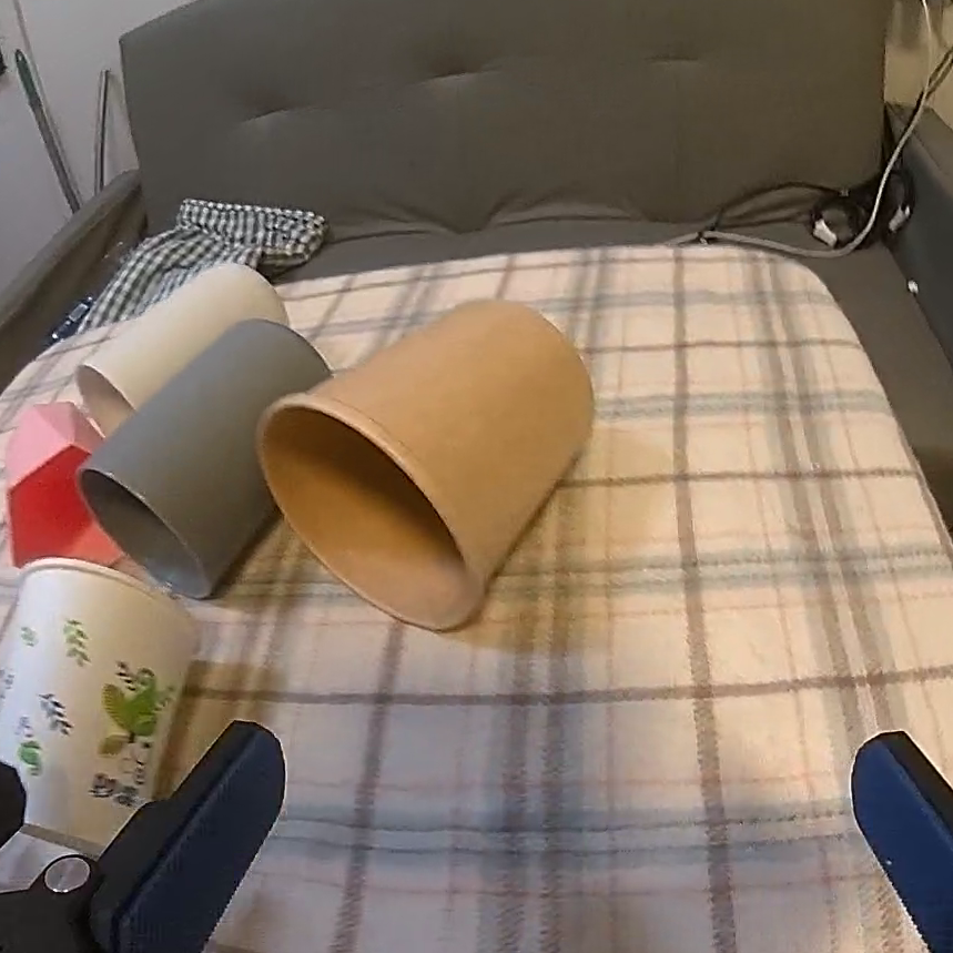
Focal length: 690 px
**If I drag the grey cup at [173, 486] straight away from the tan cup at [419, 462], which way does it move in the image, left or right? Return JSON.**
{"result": "left"}

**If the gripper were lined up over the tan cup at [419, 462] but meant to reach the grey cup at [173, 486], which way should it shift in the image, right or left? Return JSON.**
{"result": "left"}

